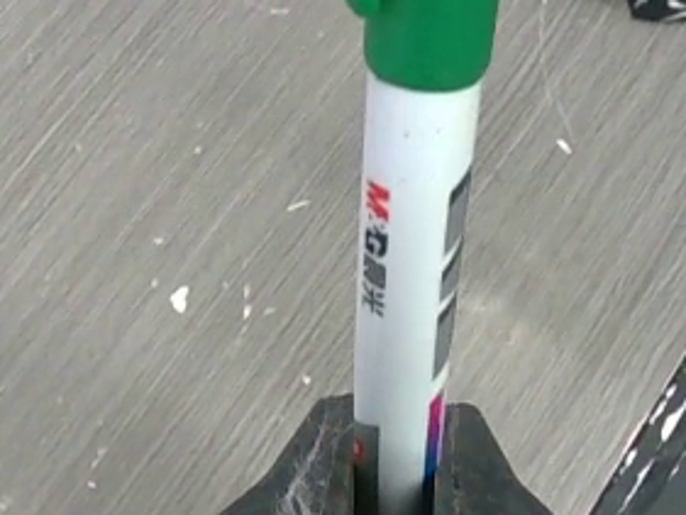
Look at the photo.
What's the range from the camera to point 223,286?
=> That's 409 millimetres.
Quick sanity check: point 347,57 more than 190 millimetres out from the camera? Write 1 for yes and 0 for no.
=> 1
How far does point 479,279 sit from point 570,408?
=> roughly 68 millimetres
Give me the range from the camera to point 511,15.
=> It's 455 millimetres away.
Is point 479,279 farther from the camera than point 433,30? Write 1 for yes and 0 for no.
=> 1
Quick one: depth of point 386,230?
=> 88 millimetres from the camera.
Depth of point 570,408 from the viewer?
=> It's roughly 401 millimetres from the lens.
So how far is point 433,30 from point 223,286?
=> Somewhere around 340 millimetres.
